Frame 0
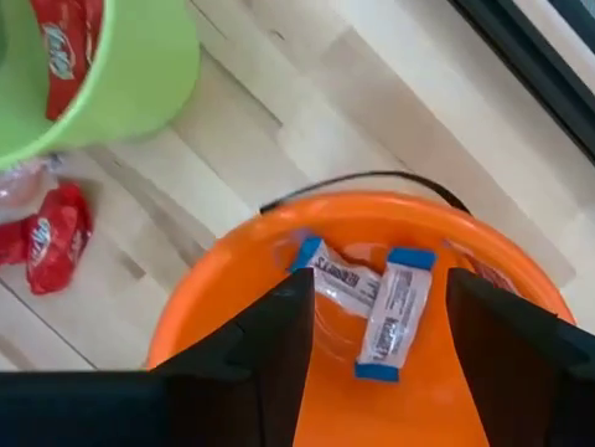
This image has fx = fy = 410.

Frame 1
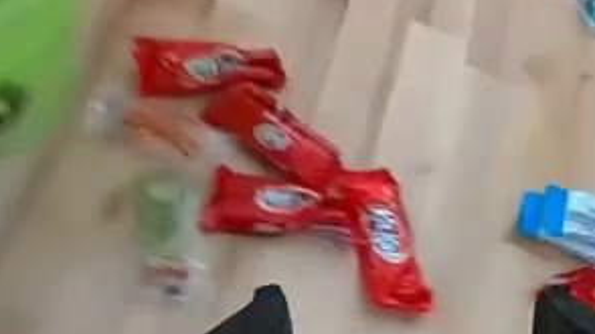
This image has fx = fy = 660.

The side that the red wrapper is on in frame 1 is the left.
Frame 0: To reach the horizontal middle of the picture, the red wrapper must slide right.
